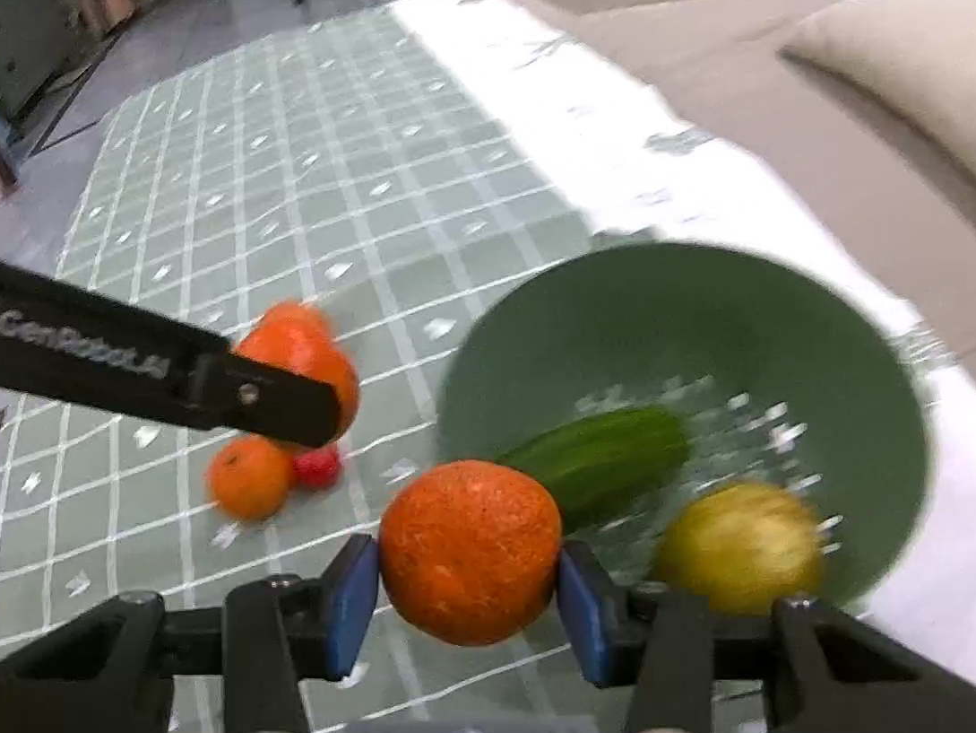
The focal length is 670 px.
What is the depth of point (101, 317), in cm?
10.0
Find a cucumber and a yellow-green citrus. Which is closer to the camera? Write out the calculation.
Cucumber: at (606, 451), depth: about 25.6 cm
Yellow-green citrus: at (740, 550), depth: about 22.0 cm
Comparison: 22.0 < 25.6
Closer: yellow-green citrus
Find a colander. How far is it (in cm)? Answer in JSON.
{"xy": [704, 330], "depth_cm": 32.0}
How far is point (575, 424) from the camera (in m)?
0.271
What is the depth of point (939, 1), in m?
0.471
